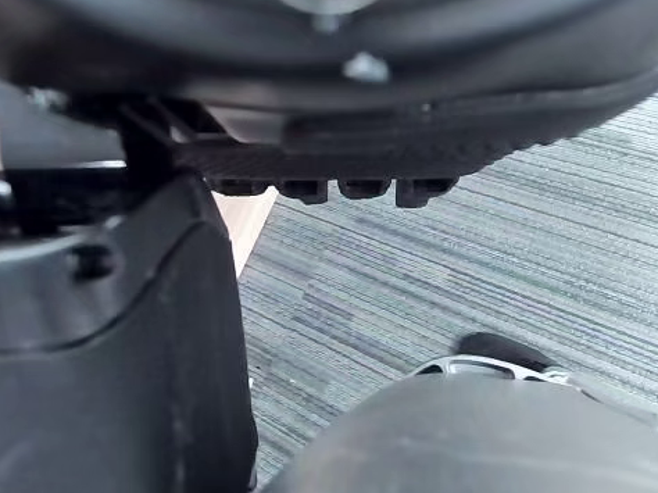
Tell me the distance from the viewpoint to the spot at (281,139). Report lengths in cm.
6.4 centimetres.
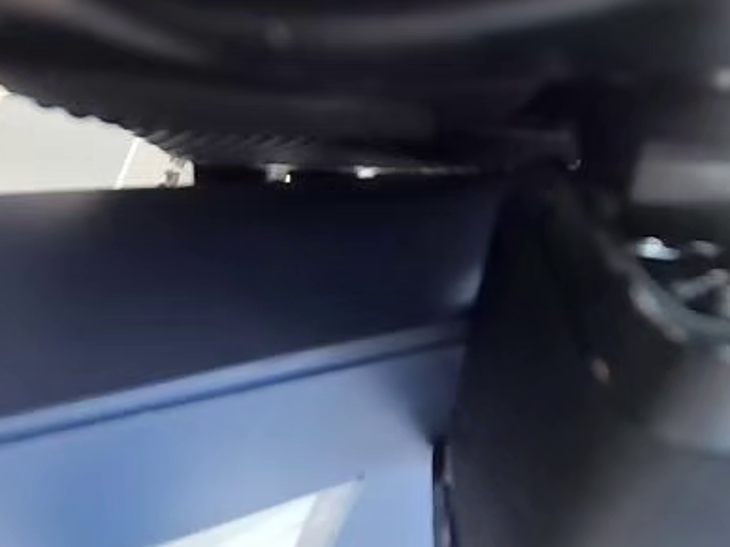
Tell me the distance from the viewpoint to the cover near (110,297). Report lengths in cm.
7.2 centimetres.
